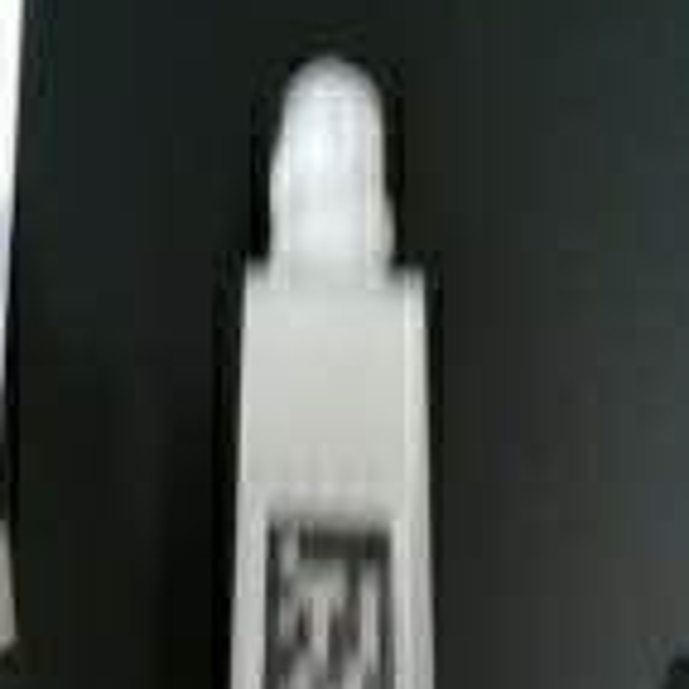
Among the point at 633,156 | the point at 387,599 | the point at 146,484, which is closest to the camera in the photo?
the point at 387,599

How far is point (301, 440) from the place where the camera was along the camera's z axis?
124mm

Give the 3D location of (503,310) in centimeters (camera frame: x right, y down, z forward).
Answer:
(3.4, -0.4, 16.4)

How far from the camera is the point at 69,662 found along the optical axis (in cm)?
14.0

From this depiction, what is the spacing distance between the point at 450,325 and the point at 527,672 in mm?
42

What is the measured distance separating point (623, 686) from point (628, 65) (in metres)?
0.083

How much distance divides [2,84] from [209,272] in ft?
0.187

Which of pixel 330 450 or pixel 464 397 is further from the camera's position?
pixel 464 397

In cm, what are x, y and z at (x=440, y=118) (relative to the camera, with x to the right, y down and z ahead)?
(2.2, -2.9, 17.6)

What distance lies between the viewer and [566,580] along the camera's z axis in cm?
15.0

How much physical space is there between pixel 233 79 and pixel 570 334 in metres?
0.082

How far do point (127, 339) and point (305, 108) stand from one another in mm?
47

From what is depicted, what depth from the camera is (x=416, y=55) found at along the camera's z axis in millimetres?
180

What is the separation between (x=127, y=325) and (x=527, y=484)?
84mm

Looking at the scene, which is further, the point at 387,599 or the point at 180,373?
the point at 180,373

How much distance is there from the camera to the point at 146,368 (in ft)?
0.511

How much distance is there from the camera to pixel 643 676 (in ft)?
0.483

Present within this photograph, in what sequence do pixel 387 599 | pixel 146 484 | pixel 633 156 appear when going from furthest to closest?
pixel 633 156 → pixel 146 484 → pixel 387 599

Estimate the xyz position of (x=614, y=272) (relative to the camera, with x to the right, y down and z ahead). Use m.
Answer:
(0.058, -0.009, 0.169)

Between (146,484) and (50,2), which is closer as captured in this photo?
(146,484)

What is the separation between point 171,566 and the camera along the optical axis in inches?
5.76

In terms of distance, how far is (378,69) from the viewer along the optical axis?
17.9 centimetres

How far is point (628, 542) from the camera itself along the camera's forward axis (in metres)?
0.153
